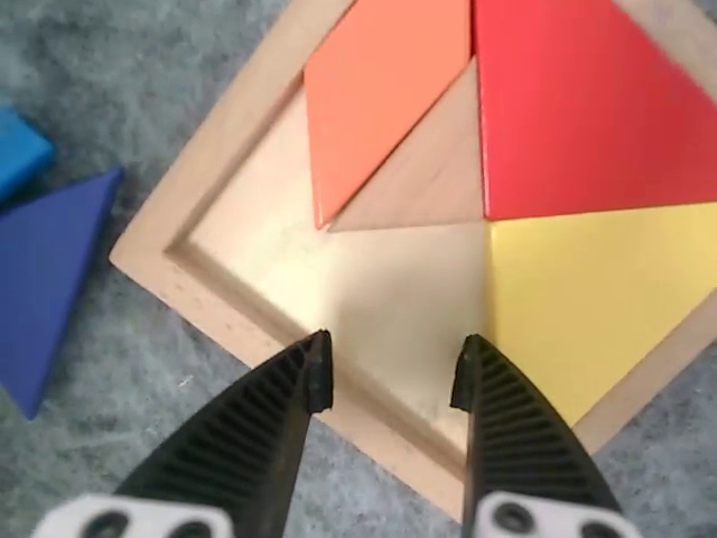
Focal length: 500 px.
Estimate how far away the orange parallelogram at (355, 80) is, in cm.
11.0
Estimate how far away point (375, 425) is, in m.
0.13
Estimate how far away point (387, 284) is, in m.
0.13
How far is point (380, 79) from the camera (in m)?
0.12
